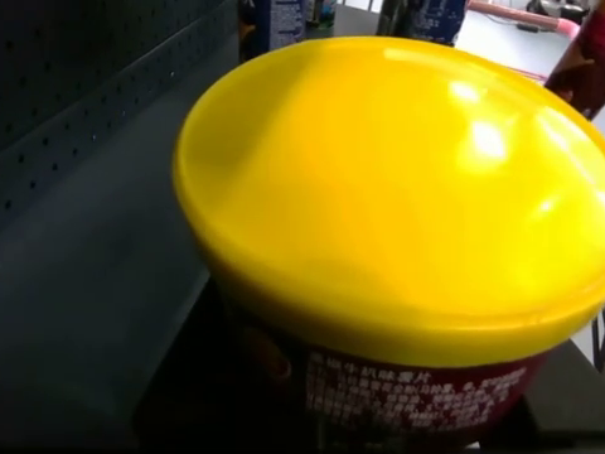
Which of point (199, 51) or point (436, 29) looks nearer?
point (436, 29)

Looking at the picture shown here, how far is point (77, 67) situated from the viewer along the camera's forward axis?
33.3 centimetres

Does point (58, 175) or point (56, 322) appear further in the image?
point (58, 175)

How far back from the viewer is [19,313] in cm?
26.6

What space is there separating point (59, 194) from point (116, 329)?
14.4 centimetres

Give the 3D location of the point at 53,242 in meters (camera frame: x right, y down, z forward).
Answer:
(-0.180, 0.012, 0.310)

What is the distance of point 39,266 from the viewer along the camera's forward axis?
11.52 inches

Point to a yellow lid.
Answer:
(402,189)

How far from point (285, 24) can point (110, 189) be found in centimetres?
21.9

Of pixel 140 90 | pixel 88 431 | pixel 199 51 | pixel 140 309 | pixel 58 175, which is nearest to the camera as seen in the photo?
pixel 88 431

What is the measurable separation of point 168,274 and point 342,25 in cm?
57.4

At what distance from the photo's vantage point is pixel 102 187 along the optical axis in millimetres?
360

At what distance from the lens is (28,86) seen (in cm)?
29.6

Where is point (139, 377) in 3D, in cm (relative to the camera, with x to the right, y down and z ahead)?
(-9.6, 8.9, 24.7)

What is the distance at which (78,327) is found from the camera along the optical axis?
0.264 meters

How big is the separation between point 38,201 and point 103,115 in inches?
3.75

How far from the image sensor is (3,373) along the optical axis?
0.240 meters

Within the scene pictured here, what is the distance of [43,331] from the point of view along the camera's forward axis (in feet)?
0.851
